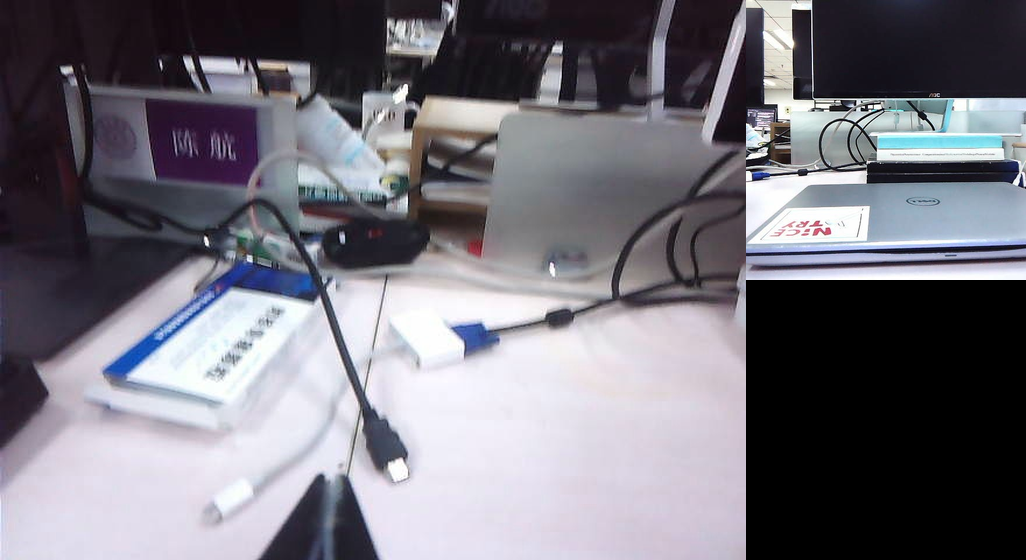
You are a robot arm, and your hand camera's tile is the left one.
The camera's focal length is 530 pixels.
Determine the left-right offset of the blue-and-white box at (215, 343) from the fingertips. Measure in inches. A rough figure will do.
left by 5
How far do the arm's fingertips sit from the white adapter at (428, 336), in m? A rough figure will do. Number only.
0.33
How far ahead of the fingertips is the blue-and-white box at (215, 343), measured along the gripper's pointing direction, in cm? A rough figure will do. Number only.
25
